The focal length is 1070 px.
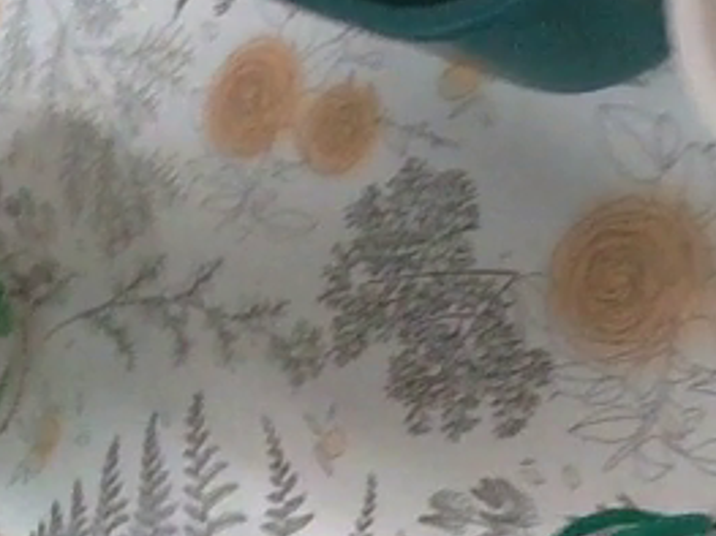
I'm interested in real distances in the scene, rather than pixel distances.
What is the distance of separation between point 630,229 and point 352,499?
0.10 m

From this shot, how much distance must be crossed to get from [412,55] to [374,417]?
0.10m

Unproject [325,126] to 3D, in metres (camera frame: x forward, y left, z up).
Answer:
(0.315, 0.009, 0.041)

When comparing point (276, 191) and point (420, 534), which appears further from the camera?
point (276, 191)

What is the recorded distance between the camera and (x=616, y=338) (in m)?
0.24

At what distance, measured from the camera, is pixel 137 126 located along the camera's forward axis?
1.224 ft

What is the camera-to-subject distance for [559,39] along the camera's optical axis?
0.704ft

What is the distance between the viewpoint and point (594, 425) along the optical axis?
23.4 centimetres

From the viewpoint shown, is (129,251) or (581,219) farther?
(129,251)

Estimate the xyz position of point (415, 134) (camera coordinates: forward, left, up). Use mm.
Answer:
(291, -16, 36)

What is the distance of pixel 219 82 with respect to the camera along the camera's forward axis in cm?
35.1

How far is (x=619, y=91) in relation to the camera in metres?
0.25

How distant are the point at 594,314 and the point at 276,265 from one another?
0.11 metres

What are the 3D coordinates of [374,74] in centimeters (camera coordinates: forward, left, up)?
(30.6, -0.5, 5.5)

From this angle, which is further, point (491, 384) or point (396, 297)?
point (396, 297)

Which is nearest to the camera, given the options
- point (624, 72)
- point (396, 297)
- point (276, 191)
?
point (624, 72)

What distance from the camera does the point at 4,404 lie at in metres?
0.37

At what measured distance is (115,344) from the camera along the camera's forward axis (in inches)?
13.86

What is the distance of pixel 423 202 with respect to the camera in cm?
28.3

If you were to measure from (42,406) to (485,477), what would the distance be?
0.18m

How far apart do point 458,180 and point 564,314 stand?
51 millimetres

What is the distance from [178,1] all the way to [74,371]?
5.07 inches

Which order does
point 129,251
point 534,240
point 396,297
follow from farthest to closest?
point 129,251
point 396,297
point 534,240
